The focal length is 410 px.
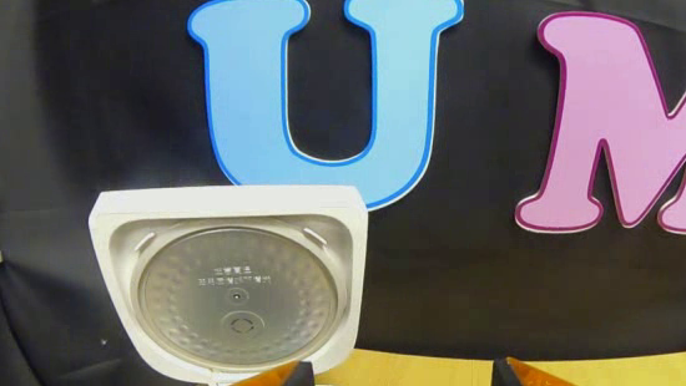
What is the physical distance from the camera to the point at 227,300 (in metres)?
0.36

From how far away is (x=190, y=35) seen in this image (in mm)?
471

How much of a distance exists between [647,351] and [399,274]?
0.50 metres

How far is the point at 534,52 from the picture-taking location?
38.3cm

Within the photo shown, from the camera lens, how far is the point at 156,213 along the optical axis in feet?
0.97

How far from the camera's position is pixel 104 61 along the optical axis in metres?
0.52

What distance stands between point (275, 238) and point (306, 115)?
0.20 metres

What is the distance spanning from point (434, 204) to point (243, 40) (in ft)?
1.10

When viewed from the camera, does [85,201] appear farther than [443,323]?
Yes

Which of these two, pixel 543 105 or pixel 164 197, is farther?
pixel 543 105

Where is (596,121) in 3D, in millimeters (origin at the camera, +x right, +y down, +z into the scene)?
(291, -95, 387)

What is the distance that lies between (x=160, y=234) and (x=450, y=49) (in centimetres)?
36.4

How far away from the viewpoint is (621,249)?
445 mm

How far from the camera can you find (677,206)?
0.39 metres

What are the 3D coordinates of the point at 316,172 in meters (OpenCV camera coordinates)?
(-0.034, -0.029, 0.497)

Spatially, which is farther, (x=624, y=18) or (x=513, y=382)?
(x=624, y=18)

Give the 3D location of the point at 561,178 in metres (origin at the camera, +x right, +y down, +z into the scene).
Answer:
(0.261, -0.019, 0.426)

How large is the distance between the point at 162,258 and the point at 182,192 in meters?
0.07

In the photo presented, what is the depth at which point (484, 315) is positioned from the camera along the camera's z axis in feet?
1.75

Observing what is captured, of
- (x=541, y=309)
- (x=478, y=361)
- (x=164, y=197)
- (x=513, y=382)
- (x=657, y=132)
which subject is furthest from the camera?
(x=478, y=361)

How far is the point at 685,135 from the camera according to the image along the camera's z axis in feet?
1.17

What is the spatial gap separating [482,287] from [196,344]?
1.233 feet

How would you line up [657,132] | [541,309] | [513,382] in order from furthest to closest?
[541,309] > [657,132] > [513,382]
